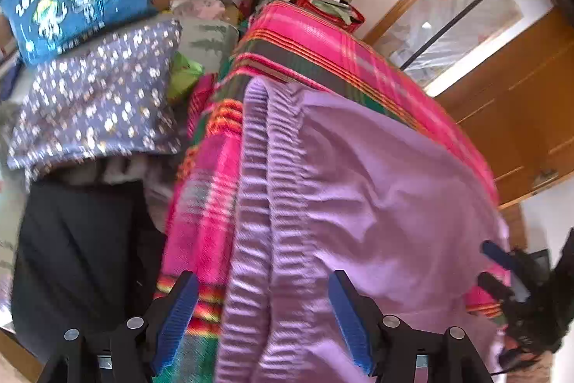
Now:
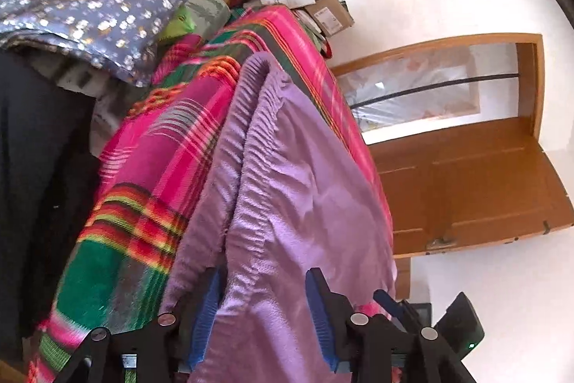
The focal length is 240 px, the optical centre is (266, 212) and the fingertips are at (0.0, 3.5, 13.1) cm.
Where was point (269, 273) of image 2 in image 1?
[326, 311]
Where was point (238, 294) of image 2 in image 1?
[291, 339]
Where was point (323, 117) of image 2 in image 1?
[368, 100]
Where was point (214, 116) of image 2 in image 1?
[228, 176]
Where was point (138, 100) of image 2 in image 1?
[179, 163]
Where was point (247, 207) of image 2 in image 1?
[286, 255]
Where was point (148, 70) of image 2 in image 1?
[172, 137]
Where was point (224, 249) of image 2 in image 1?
[269, 303]
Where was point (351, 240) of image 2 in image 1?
[440, 225]
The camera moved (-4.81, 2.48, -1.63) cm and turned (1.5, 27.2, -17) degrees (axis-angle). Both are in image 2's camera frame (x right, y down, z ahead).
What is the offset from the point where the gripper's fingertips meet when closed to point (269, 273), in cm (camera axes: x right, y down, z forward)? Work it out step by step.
Same point in image 1: (326, 311)
Lens distortion: small
With the camera's turn undone = (326, 311) rotated by (-1.5, -27.2, 17) degrees = (177, 317)
Shift in x = 177 - 269 = -92 px
Pixels from centre = 177 - 266 = -89 px
Depth = (focal length · move right - pixels from centre · move ahead) / shift = (240 · (-4.81) - (-89) · (-1.63)) / (-92) = (-1154.4 - 145.07) / (-92) = -1299.47 / (-92) = 14.1 cm
Right of the camera = (x - centre x) · depth / focal length = (269 - 266) · 14.1 / 240 = 0.2 cm
Down from the camera = (y - centre y) · depth / focal length = (273 - 212) · 14.1 / 240 = 3.6 cm
From the fingertips = (right, down, depth) - fingertips = (0.2, 3.6, 14.1) - (0.0, 3.5, 13.1) = (0.2, 0.1, 1.0) cm
If I closed now, would that point be between the fingertips? maybe
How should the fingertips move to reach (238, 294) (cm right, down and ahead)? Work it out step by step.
Same point in image 1: (291, 339)
Lens distortion: large, but it mostly cancels out here
With the camera's turn undone = (291, 339) rotated by (-1.5, -27.2, 17) degrees = (128, 345)
Shift in x = 128 - 238 = -110 px
Pixels from centre = 128 - 266 = -138 px
Depth = (focal length · move right - pixels from centre · move ahead) / shift = (240 · (-4.81) - (-138) · (-1.63)) / (-110) = (-1154.4 - 224.94) / (-110) = -1379.34 / (-110) = 12.5 cm
Right of the camera ≈ -1.5 cm
Down from the camera ≈ 4.5 cm
From the fingertips = (right, down, depth) - fingertips = (-1.5, 4.5, 12.5) - (0.0, 3.5, 13.1) = (-1.5, 1.0, -0.6) cm
If I closed now, would that point be between the fingertips? yes
